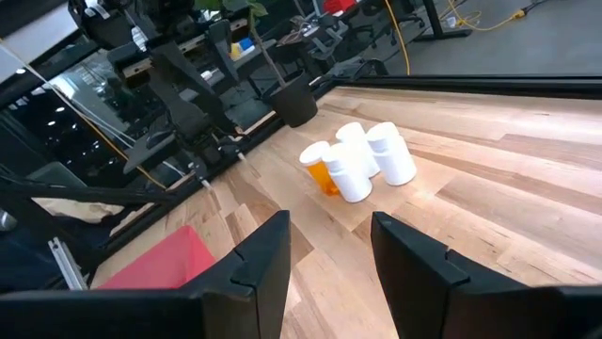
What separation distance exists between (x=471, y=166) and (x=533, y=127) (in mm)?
79

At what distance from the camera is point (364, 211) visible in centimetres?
37.3

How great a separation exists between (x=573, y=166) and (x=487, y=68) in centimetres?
233.7

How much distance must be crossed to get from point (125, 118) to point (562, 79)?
12.512 ft

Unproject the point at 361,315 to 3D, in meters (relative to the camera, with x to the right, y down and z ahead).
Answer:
(0.050, 0.130, 0.268)

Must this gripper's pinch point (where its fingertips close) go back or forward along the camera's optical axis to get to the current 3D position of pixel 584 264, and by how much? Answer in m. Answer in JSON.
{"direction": "forward", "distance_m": 0.102}

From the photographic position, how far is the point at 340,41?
132.40 inches

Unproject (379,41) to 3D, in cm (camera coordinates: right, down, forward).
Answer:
(94.6, -162.9, 387.5)

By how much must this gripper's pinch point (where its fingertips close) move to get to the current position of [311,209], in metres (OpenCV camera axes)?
(-0.002, 0.039, 0.326)

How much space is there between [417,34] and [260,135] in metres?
3.413

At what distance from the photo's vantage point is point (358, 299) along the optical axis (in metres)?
0.282

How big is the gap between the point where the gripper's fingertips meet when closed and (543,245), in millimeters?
219

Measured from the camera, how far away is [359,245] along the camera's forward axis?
0.334 m

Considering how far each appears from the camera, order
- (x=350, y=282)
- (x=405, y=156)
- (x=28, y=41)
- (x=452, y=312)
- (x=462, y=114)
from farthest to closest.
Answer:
(x=28, y=41), (x=462, y=114), (x=405, y=156), (x=350, y=282), (x=452, y=312)

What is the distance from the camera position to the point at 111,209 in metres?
1.507

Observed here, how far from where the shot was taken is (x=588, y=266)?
0.684ft

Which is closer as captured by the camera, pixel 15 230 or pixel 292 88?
pixel 292 88

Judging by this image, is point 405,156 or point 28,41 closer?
point 405,156

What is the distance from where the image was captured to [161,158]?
1.208m

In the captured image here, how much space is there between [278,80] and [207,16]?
1.127 feet

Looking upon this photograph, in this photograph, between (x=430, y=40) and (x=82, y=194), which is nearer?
(x=82, y=194)

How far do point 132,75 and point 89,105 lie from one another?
139.19 inches

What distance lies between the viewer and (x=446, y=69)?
8.322 ft

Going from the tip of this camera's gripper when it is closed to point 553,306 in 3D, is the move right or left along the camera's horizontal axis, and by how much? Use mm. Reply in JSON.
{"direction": "right", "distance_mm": 19}

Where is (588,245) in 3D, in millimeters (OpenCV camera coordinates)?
(205, 55, 218)

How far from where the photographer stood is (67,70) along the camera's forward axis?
3025mm

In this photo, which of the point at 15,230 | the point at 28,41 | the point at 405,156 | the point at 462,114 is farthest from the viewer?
the point at 28,41
